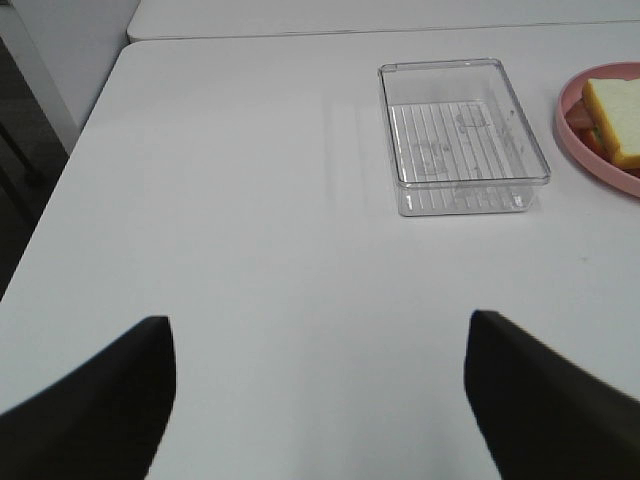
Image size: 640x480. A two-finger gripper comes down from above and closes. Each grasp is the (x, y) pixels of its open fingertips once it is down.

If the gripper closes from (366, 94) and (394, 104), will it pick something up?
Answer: Yes

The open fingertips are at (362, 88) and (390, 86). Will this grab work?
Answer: No

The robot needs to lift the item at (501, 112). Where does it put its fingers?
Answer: [[375, 148], [399, 147]]

